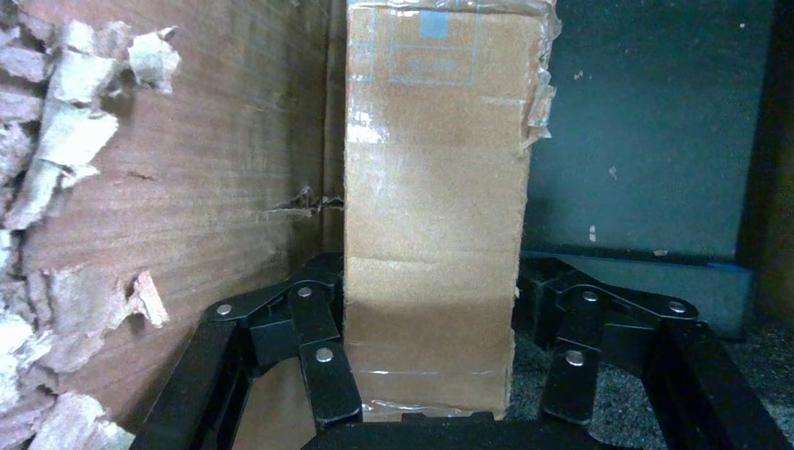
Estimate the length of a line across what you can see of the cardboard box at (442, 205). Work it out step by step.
Actual span: about 5.4 cm
Edges: (347, 203), (523, 208)
Apparent span = sqrt((523 - 347)^2 + (208 - 203)^2) = 176 px
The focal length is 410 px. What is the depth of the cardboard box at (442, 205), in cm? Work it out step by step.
Depth = focal length * actual span / apparent span = 410 * 5.4 / 176 = 12.6 cm
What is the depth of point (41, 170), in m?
0.07
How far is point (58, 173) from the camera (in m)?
0.07
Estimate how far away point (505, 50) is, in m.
0.12
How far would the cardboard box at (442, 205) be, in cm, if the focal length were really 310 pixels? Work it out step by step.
Depth = focal length * actual span / apparent span = 310 * 5.4 / 176 = 9.5 cm
